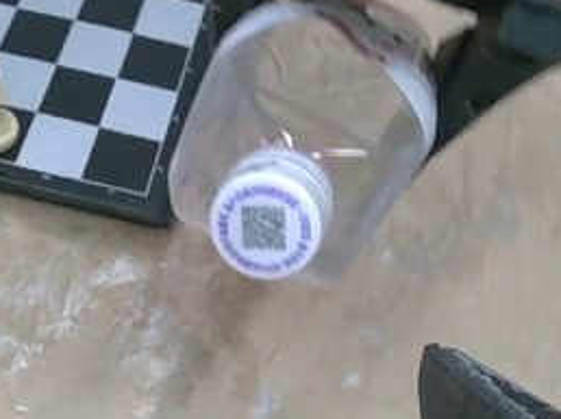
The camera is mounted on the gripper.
1. Find the true width of the white bottle cap. [centimetres] Format: JSON
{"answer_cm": 2.8}
